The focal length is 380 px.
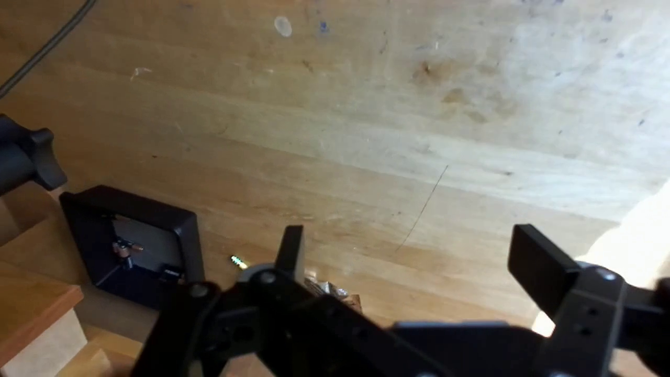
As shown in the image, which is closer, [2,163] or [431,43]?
[2,163]

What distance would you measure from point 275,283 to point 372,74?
0.255m

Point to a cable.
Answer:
(49, 47)

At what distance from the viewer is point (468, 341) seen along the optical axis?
0.091 m

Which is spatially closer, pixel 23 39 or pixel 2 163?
pixel 2 163

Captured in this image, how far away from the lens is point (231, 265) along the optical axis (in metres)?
0.519

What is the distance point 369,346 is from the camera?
8.0 centimetres

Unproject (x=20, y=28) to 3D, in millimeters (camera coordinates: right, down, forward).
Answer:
(-347, -178, 422)

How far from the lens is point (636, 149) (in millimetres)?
298

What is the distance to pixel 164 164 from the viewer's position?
0.461 m

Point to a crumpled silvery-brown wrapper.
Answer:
(330,289)

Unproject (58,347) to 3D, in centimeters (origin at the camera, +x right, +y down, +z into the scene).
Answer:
(-26.7, 15.0, 36.8)

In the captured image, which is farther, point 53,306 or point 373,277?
point 373,277

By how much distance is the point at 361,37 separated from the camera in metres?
0.316

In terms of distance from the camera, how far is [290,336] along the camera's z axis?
96 mm

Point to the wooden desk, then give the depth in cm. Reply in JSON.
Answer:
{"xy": [366, 131], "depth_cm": 35.8}

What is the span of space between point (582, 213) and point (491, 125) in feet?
0.377

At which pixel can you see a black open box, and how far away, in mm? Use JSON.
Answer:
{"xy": [190, 235], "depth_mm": 479}

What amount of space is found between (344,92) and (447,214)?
0.155 m

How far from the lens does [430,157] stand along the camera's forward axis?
353mm

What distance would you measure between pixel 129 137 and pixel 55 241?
0.236m

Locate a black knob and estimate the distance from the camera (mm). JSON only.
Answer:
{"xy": [44, 157], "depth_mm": 203}
